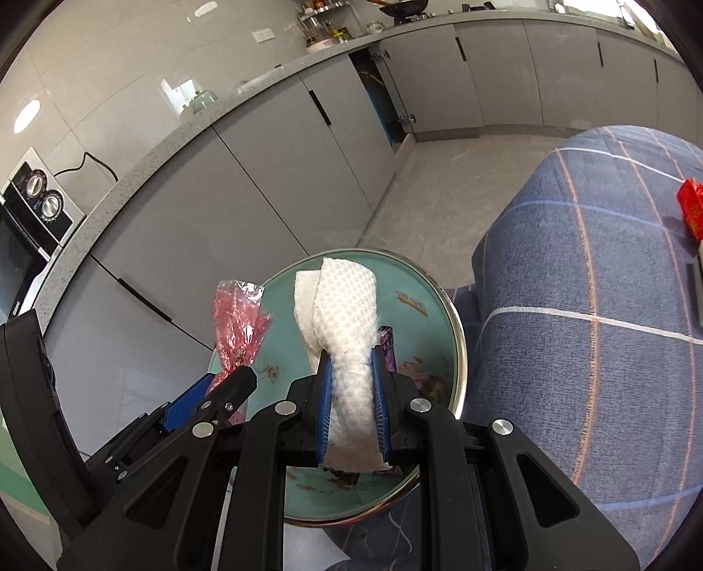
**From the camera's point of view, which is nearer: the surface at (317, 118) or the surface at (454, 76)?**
The surface at (317, 118).

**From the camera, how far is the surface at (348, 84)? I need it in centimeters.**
~88.7 centimeters.

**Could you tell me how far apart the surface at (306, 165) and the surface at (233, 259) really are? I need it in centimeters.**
~38.2 centimeters.

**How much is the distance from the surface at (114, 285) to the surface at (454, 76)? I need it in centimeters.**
~170.0 centimeters.

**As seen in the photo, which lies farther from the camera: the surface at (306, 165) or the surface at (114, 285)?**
The surface at (306, 165).

